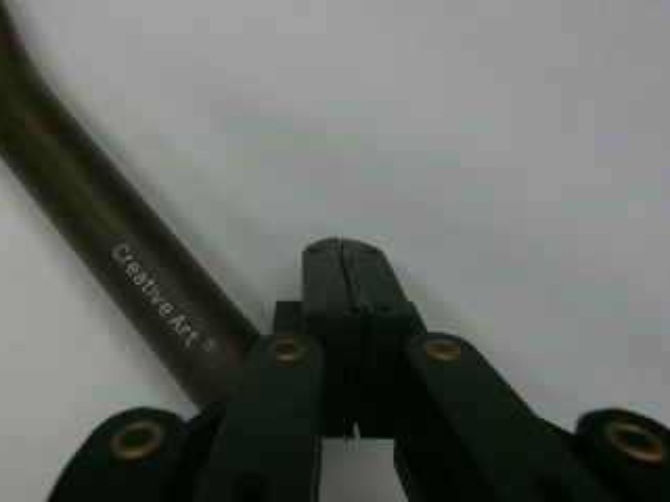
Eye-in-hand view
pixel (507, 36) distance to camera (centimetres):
15.2
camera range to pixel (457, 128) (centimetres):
13.7
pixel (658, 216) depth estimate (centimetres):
14.3
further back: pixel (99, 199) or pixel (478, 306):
pixel (478, 306)
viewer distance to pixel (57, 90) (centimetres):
11.4
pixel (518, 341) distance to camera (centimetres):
12.1
